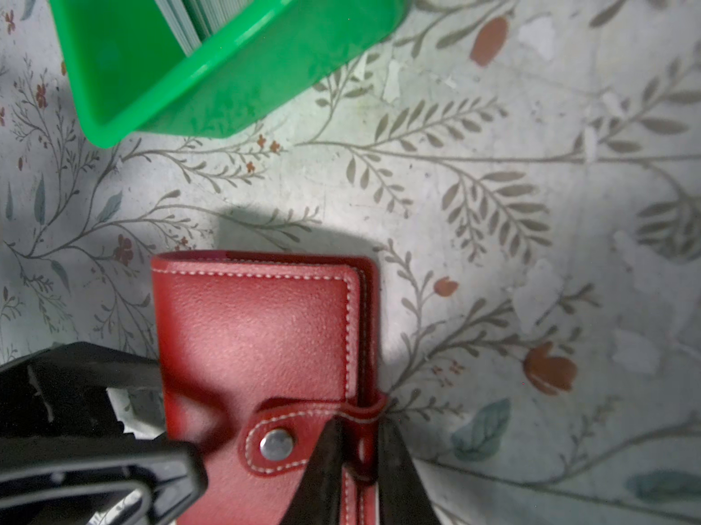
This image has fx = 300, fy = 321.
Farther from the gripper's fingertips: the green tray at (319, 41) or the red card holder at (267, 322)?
green tray
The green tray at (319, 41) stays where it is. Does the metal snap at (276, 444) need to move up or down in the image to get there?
up
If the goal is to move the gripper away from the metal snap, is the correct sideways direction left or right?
right
